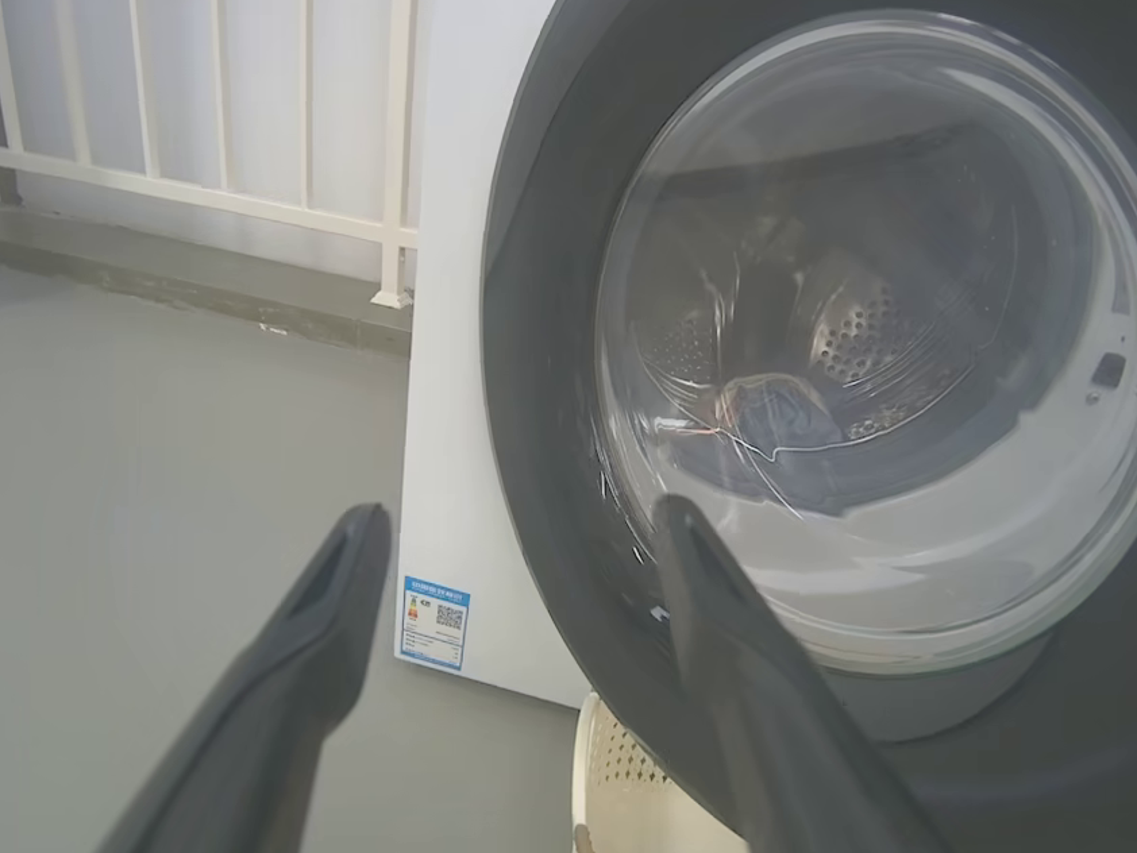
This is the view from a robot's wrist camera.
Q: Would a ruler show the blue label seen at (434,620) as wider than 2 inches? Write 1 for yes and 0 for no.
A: 1
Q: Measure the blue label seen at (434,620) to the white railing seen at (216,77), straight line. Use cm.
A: It comes to 100.8 centimeters.
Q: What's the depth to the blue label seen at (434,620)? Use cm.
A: That's 62.9 centimeters.
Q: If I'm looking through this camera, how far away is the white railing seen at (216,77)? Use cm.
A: Approximately 111.6 centimeters.
